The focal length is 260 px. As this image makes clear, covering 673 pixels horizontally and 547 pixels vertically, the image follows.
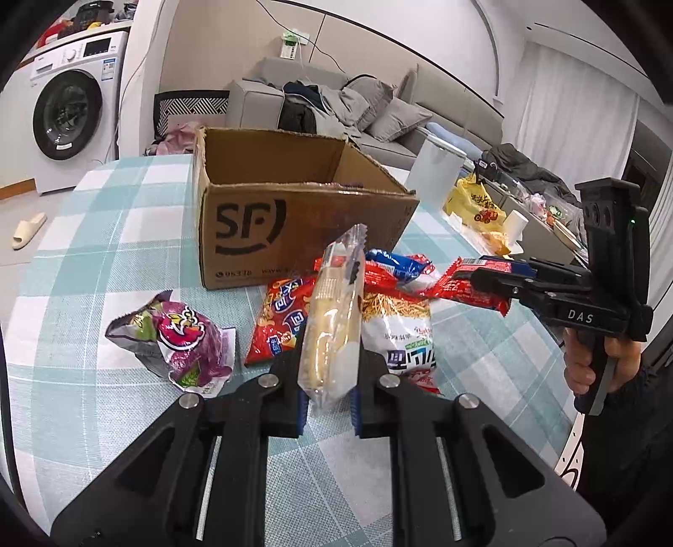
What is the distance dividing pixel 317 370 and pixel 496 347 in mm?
315

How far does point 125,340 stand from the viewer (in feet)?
0.352

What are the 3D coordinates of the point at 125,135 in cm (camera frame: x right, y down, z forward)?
(-114.4, -71.9, 96.6)

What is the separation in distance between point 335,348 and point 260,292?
189 millimetres

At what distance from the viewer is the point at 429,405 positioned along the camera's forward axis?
66 mm

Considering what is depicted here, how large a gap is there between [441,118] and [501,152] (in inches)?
33.14

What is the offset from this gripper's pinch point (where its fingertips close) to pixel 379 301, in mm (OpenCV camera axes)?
(39, -6, 68)

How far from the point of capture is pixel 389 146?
5.654 ft

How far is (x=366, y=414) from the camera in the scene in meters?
0.067

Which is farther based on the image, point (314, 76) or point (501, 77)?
point (501, 77)

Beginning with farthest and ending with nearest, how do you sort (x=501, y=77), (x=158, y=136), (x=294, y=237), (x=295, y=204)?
(x=501, y=77)
(x=158, y=136)
(x=294, y=237)
(x=295, y=204)

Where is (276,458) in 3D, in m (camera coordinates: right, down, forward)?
(-0.038, 0.137, 0.142)

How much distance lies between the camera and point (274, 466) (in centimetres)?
13.6

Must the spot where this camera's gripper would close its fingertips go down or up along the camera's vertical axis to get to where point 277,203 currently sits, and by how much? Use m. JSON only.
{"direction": "up", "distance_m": 0.083}

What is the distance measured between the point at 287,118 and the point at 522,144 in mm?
3648

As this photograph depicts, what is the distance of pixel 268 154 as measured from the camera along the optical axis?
32.9cm

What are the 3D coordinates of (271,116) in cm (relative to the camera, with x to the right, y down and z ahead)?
(-28.4, -70.6, 107.6)

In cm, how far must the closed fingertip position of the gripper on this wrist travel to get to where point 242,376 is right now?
10.4

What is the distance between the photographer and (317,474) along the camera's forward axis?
13.8 cm

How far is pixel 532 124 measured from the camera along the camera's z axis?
2485mm

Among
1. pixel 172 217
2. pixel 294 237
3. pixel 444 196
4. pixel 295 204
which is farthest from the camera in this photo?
pixel 444 196

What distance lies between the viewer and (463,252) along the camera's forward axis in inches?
18.27

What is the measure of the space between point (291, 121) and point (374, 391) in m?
1.302

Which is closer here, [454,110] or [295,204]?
[295,204]

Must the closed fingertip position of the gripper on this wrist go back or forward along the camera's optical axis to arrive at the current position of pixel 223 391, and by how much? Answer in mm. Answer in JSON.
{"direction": "forward", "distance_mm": 38}
